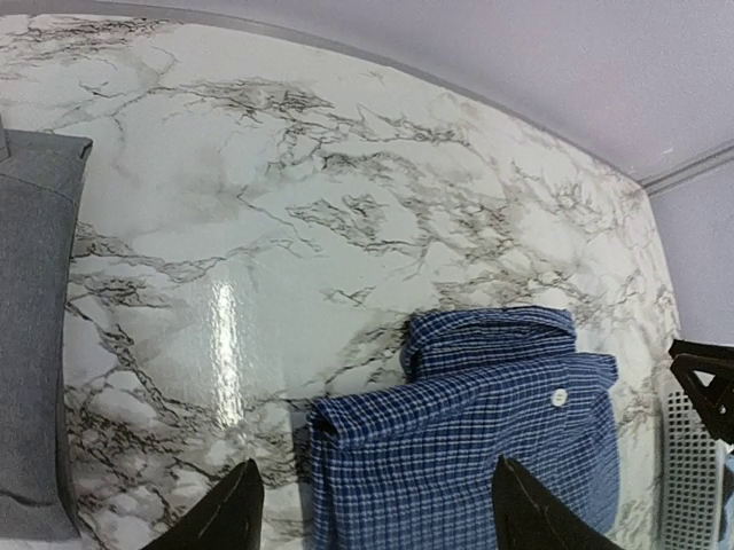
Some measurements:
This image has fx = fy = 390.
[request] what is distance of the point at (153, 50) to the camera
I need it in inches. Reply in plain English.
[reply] The depth of the point at (153, 50) is 8.2 inches.
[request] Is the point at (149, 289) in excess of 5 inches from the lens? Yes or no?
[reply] Yes.
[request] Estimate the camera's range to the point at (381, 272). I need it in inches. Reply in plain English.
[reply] The point at (381, 272) appears at a camera distance of 10.1 inches.
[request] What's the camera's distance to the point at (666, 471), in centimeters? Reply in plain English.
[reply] The point at (666, 471) lies at roughly 40.3 centimeters from the camera.
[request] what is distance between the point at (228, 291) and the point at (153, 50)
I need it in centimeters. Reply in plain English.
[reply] Going straight from the point at (228, 291) to the point at (153, 50) covers 18.5 centimeters.
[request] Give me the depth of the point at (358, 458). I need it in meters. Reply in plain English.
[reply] The point at (358, 458) has a depth from the camera of 0.181 meters.
